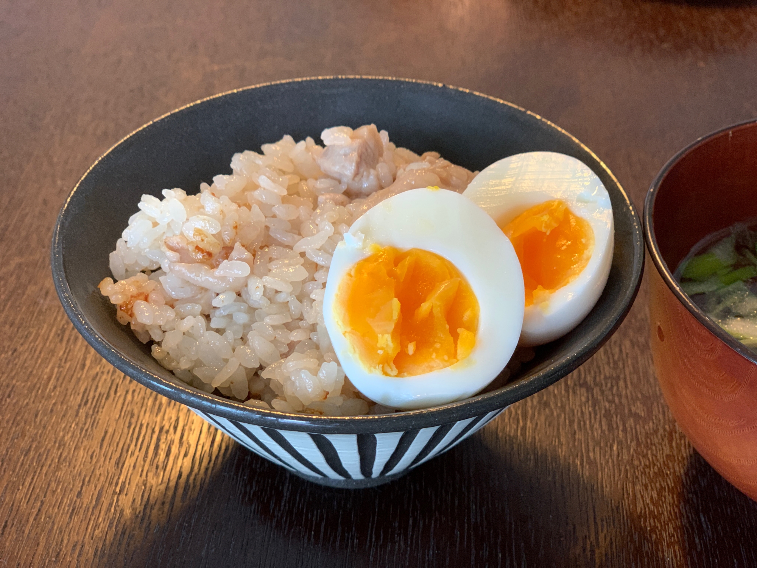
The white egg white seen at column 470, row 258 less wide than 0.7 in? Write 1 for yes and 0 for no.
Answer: 0
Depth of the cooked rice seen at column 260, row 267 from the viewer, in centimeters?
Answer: It's 19.6 cm away.
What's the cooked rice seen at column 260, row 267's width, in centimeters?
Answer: 8.4 cm
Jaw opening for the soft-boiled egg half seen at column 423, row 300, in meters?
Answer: It measures about 0.045 m.
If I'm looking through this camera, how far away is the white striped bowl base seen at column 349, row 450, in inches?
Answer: It's about 6.5 in away.
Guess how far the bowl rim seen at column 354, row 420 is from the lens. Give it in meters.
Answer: I'd say 0.146 m.
